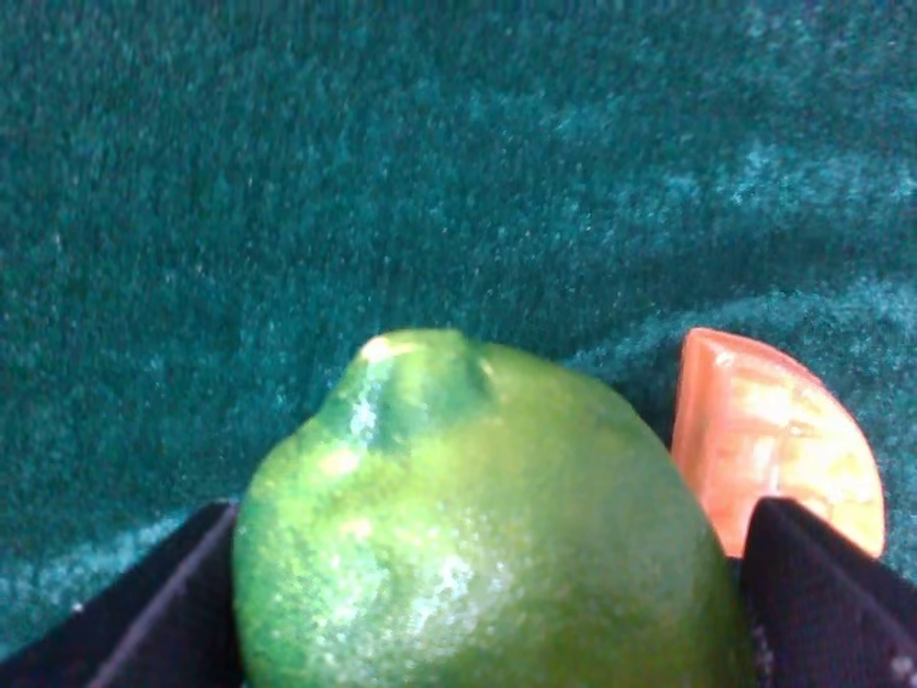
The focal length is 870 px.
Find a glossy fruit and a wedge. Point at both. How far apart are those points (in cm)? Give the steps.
Glossy fruit: at (480, 523), depth ≈ 8.8 cm
Wedge: at (774, 452), depth ≈ 30.0 cm
Offset across the image ≈ 10.6 cm
Depth offset = 30.0 − 8.8 = 21.2 cm
Distance = √(offset across the image² + depth offset²) = √(10.6² + 21.2²) = 23.7 cm
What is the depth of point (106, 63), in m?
0.266
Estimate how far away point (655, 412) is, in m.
0.324
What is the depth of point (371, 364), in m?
0.099
